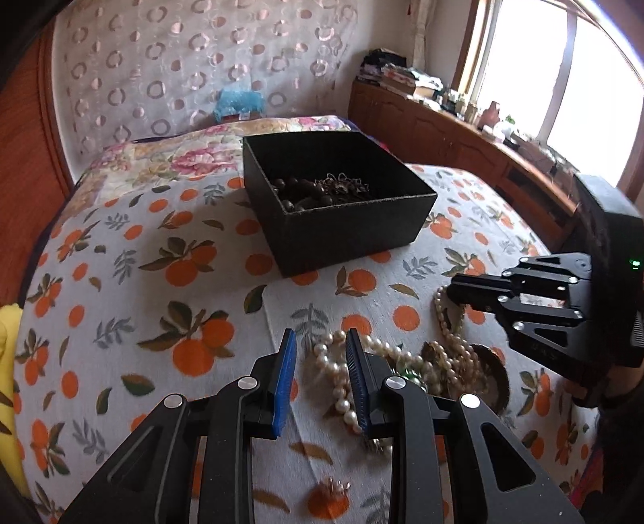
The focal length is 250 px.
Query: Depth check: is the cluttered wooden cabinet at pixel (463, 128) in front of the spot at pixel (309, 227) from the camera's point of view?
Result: no
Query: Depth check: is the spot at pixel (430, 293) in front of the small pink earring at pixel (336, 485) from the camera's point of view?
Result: no
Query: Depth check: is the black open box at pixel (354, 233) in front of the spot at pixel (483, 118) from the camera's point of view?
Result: yes
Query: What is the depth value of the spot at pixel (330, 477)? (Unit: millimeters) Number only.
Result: 97
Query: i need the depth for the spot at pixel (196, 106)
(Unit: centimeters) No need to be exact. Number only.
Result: 136
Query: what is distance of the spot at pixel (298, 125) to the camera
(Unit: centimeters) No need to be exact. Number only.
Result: 114
